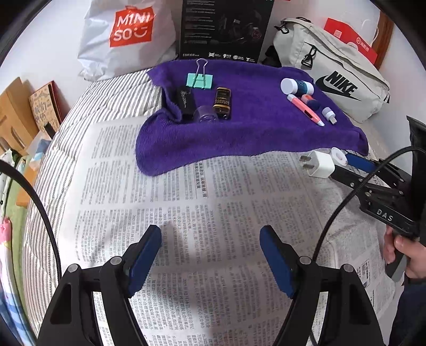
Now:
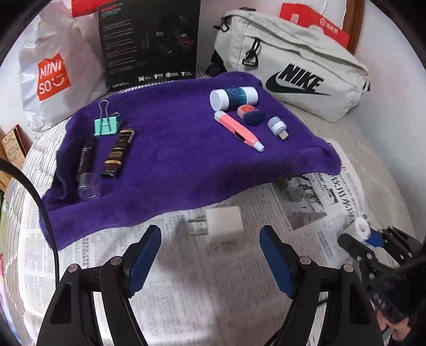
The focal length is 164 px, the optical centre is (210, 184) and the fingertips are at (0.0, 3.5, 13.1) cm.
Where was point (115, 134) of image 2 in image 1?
[209, 89]
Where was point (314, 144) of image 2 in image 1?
[354, 130]
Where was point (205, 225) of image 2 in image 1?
[311, 161]
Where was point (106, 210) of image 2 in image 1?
[234, 137]
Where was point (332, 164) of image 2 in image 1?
[363, 147]
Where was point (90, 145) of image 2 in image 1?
[188, 91]
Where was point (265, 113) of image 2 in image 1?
[320, 103]
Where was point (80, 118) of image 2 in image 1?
[168, 69]
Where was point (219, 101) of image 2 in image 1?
[291, 87]
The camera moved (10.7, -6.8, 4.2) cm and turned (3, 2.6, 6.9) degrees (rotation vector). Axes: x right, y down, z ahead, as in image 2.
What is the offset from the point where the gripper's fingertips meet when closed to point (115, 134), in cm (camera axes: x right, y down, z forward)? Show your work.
Same point in image 1: (209, 89)
Lens distortion: too large to triangulate
Depth ≈ 20.2 cm
Right of the camera ≈ -14.0 cm
Down from the camera ≈ -7.5 cm
Offset = (right, down, depth) - fingertips = (-14.0, -7.5, 20.2) - (0.0, 3.5, 13.1) = (-14.0, -11.0, 7.1) cm
Between the fingers? no
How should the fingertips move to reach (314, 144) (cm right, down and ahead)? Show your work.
Same point in image 1: (354, 130)
Lens distortion: too large to triangulate
Depth ≈ 17.3 cm
Right of the camera ≈ 13.2 cm
Down from the camera ≈ -5.1 cm
Offset = (right, down, depth) - fingertips = (13.2, -5.1, 17.3) - (0.0, 3.5, 13.1) = (13.2, -8.6, 4.2) cm
Between the fingers? no
